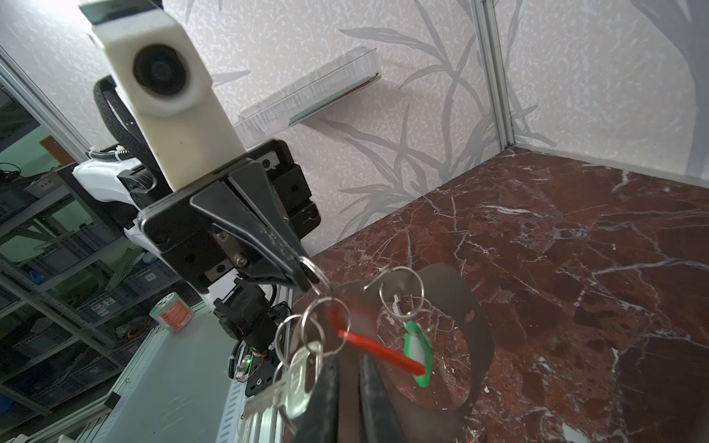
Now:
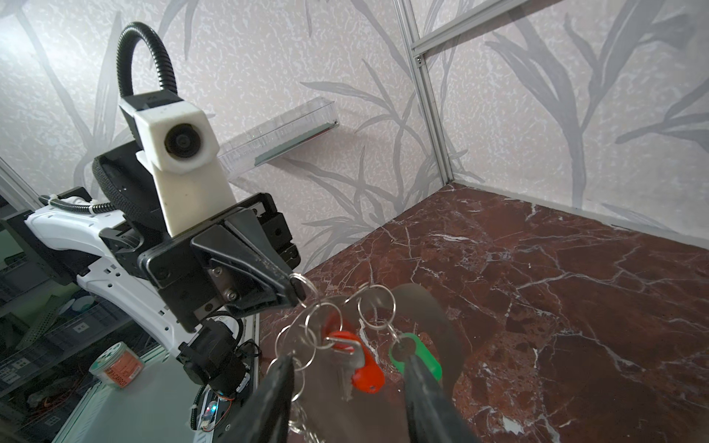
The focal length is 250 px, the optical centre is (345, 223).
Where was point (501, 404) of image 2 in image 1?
[561, 408]
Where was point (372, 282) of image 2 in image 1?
[407, 257]
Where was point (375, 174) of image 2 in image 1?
[419, 137]
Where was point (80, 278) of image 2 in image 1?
[126, 231]
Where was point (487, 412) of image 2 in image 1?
[541, 414]
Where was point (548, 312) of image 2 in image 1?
[638, 305]
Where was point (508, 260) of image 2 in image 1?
[583, 239]
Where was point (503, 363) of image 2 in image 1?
[567, 361]
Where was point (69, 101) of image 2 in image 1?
hidden
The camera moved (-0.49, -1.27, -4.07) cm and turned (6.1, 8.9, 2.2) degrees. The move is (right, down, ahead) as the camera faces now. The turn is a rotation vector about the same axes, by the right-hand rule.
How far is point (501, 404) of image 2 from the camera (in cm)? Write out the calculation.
In image 1: (561, 408)
Lens distortion: small, but non-square pixels can throw off triangulation
Estimated depth ≈ 31.2 cm
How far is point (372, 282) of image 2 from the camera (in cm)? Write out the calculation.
In image 1: (407, 257)
Lens distortion: small
Corrected for the turn = (407, 257) rotated by (-6.1, -8.9, -2.2) degrees = (370, 282)
Disparity in x = 370 - 372 = -2 px, too small to triangulate
Estimated depth ≈ 59.7 cm
